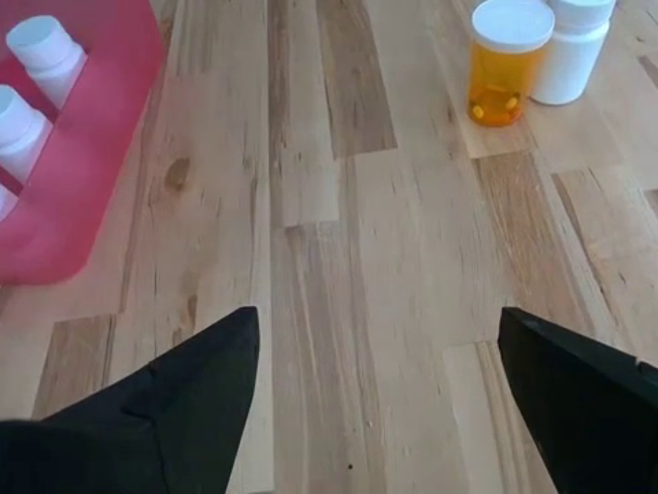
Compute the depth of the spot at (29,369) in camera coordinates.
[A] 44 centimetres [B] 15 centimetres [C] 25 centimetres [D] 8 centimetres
C
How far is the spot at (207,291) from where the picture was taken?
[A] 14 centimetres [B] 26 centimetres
B
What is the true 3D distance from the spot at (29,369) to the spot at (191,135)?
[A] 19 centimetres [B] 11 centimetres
A
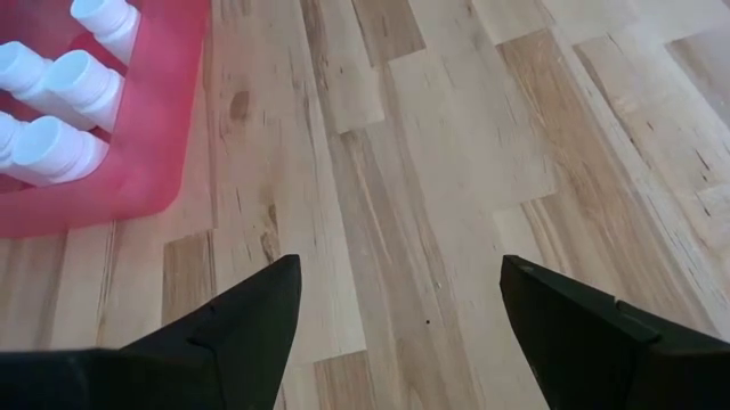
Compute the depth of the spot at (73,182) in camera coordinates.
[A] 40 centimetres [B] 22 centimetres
B
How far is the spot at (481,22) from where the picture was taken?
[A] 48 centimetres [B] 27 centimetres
B
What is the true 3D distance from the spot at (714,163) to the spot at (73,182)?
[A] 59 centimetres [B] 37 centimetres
B
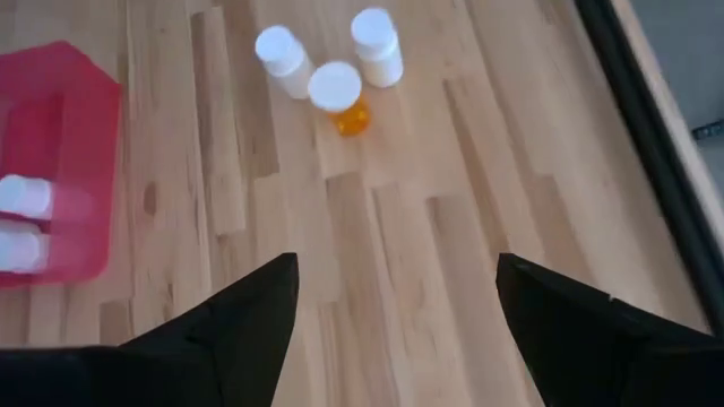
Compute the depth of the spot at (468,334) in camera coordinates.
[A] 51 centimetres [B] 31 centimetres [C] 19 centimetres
B
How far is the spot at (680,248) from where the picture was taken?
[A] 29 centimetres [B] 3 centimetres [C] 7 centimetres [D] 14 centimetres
A
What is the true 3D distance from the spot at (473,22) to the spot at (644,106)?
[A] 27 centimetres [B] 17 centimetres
B
